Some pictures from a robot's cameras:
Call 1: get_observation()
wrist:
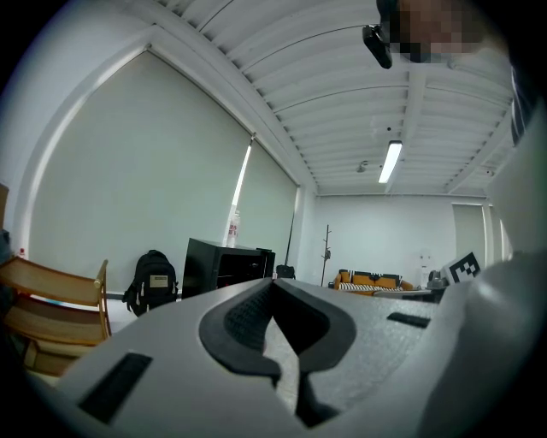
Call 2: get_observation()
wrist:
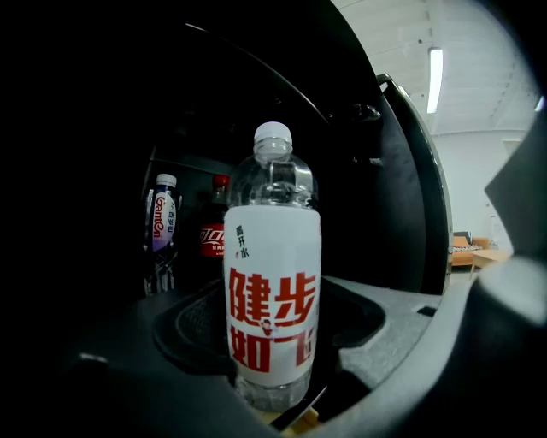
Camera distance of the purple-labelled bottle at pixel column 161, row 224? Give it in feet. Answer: 0.5 feet.
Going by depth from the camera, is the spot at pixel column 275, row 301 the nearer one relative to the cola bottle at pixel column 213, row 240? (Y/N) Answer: Y
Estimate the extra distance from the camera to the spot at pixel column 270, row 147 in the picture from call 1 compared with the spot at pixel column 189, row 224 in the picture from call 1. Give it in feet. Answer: The spot at pixel column 270, row 147 in the picture from call 1 is 2.9 feet farther back.
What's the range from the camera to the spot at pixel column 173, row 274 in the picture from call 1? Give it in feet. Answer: Its depth is about 2.6 feet.
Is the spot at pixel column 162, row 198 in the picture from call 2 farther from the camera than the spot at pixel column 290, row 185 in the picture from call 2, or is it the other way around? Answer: The spot at pixel column 162, row 198 in the picture from call 2.
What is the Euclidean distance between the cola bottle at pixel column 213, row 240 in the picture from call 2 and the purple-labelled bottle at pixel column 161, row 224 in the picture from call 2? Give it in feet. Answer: 0.3 feet
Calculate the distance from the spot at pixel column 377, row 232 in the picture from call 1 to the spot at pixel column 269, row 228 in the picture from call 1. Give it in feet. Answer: My estimate is 9.7 feet.
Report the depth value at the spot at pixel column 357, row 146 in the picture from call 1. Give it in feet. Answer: About 6.3 feet.
